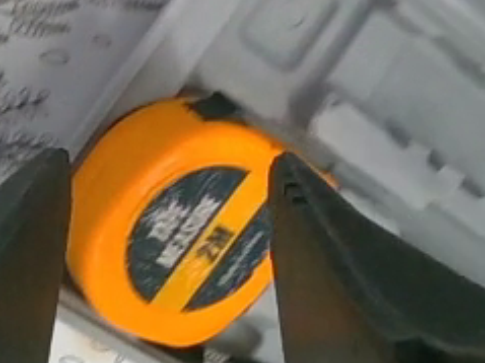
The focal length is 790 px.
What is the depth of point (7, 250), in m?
0.10
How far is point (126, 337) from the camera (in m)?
0.21
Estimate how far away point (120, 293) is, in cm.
18.5
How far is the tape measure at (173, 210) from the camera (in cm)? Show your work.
True size ≈ 6.1 cm
Endpoints: (161, 343), (184, 100)
Size in pixels = √((184 - 161)² + (343 - 100)²) = 244 px
Distance = focal length · true size / size in pixels = 790 · 6.1 / 244 = 19.8 cm
